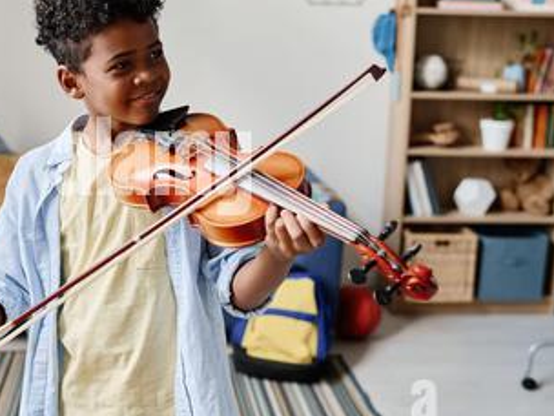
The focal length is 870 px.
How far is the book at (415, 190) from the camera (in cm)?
294.1
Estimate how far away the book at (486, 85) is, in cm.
283.8
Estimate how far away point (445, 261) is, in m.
2.990
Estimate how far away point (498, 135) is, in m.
2.764
